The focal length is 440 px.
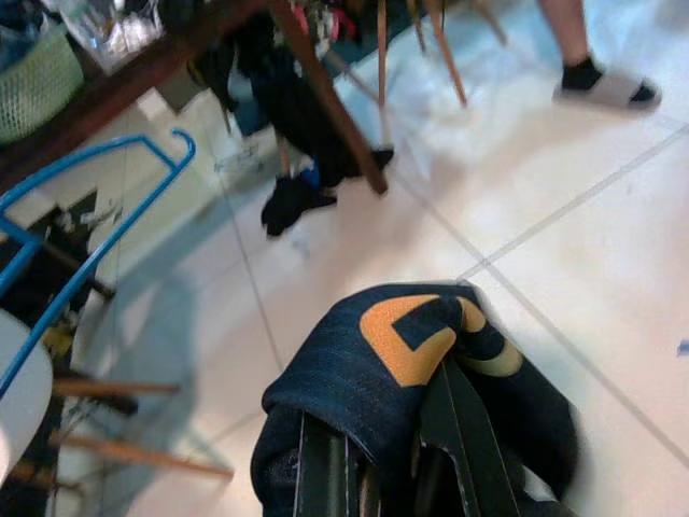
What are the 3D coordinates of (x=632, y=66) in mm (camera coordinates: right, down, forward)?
(761, -492, 1150)

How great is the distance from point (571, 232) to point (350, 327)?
990 millimetres

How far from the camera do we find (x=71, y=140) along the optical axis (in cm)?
87.0

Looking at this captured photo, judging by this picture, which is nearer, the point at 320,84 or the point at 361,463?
the point at 361,463

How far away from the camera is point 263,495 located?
9.4cm

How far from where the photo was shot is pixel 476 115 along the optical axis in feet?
4.336

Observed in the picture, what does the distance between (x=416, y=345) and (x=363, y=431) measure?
0.75 inches

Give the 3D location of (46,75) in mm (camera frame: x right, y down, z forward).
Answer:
(-535, -321, 795)

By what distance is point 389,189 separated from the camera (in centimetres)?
129.5

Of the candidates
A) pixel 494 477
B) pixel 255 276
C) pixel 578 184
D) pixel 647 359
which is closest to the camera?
pixel 494 477

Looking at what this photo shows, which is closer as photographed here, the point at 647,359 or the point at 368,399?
the point at 368,399

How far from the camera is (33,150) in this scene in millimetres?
849

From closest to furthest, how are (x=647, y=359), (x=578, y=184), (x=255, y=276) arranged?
1. (x=647, y=359)
2. (x=578, y=184)
3. (x=255, y=276)

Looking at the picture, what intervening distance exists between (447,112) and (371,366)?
1.438 meters

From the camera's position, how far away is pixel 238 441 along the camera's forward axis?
3.295ft

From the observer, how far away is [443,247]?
107.2 centimetres

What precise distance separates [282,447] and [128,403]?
1.322m

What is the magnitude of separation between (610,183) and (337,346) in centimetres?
108.2

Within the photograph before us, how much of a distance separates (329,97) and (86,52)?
0.539 metres

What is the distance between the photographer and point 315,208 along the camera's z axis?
4.567 ft

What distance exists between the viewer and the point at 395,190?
1279mm

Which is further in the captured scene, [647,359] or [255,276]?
[255,276]

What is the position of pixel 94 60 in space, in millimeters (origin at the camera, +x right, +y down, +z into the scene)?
(-509, -394, 898)
